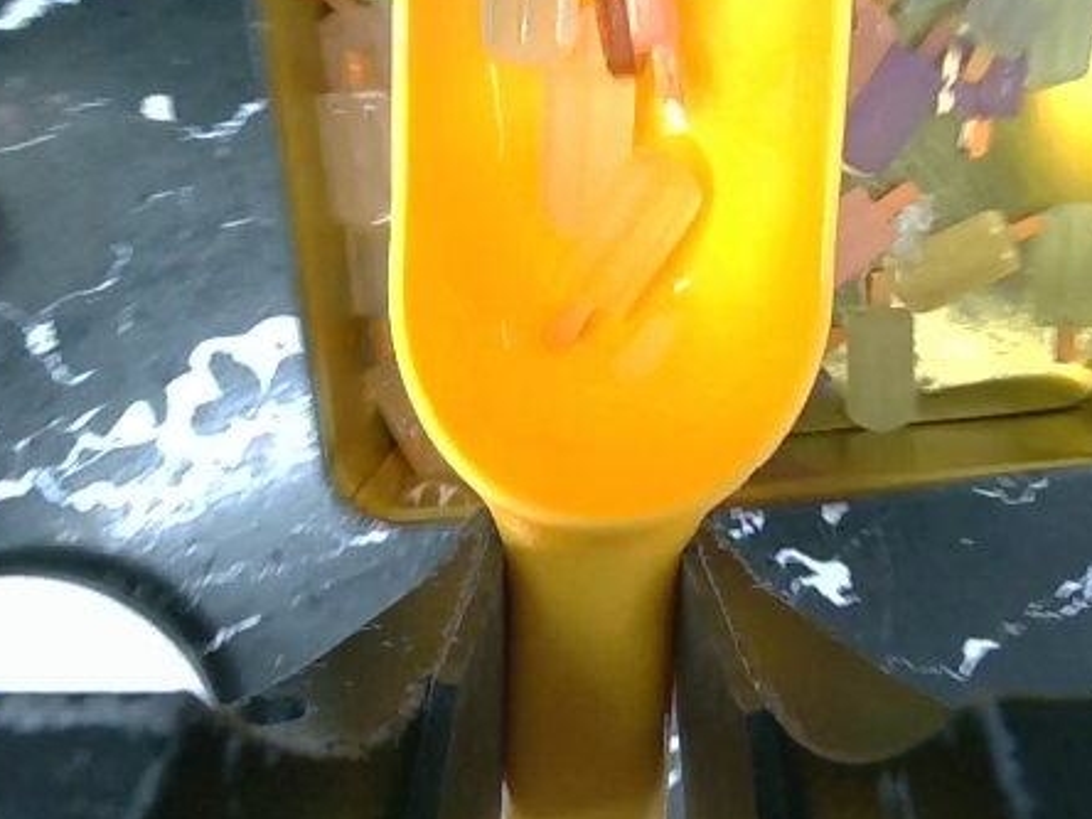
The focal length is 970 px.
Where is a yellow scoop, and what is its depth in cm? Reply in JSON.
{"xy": [598, 446], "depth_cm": 11.8}
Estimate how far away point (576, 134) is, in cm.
12.0
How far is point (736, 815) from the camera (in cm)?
8.3
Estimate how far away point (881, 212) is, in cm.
20.9
